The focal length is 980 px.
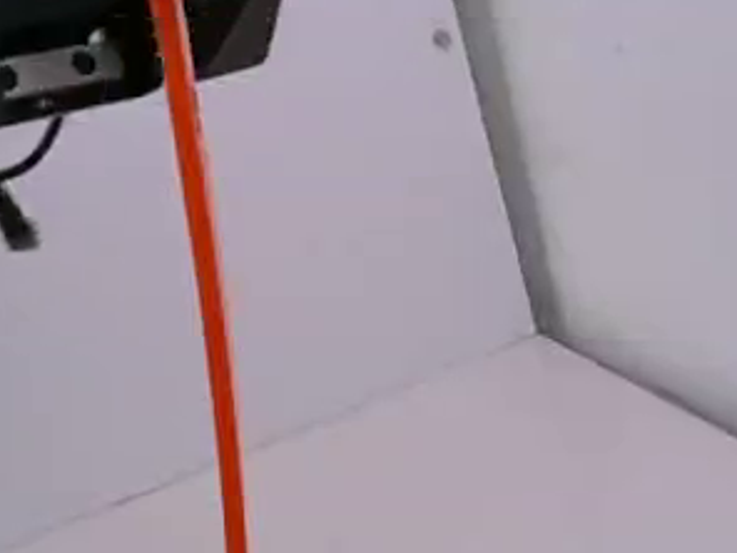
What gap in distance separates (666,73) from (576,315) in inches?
11.79

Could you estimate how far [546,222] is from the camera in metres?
0.942

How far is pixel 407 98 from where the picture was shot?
35.09 inches

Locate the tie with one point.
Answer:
[202,282]

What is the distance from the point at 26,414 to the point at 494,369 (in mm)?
430

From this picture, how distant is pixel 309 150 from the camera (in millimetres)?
870

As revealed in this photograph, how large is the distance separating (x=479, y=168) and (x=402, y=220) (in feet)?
0.290

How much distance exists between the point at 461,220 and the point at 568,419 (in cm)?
21.8

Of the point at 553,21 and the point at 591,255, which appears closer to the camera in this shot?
the point at 553,21

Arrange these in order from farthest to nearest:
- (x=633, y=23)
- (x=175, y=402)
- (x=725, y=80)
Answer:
(x=175, y=402) > (x=633, y=23) > (x=725, y=80)

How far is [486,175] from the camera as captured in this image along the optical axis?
0.932 meters

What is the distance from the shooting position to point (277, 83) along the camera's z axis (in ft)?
2.780

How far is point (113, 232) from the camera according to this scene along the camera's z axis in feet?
2.702

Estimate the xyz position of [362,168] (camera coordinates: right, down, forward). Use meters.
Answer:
(-0.007, -0.098, 0.890)

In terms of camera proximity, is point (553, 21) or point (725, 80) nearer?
point (725, 80)

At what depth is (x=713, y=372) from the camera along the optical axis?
773 millimetres

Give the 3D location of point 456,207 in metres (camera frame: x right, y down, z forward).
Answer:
(0.080, -0.064, 0.929)

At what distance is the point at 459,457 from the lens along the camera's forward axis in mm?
801
